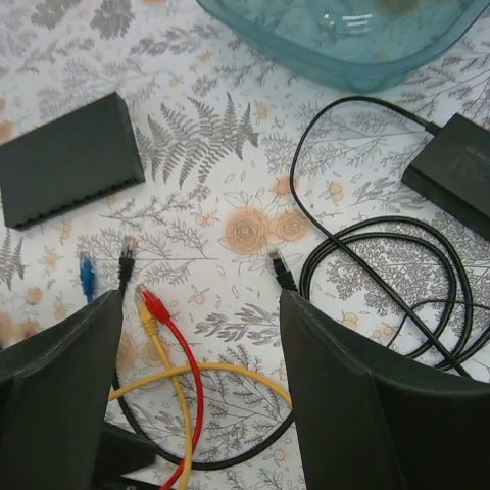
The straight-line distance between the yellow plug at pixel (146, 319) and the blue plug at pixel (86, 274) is 8.0 centimeters.
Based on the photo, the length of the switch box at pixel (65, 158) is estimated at 16.0 centimeters.
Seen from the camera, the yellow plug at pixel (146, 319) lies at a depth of 37.8 centimeters.
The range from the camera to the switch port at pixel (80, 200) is 42.1 centimeters.
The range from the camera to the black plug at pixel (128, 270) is 39.8 centimeters.
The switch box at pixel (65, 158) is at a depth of 41.9 centimeters.
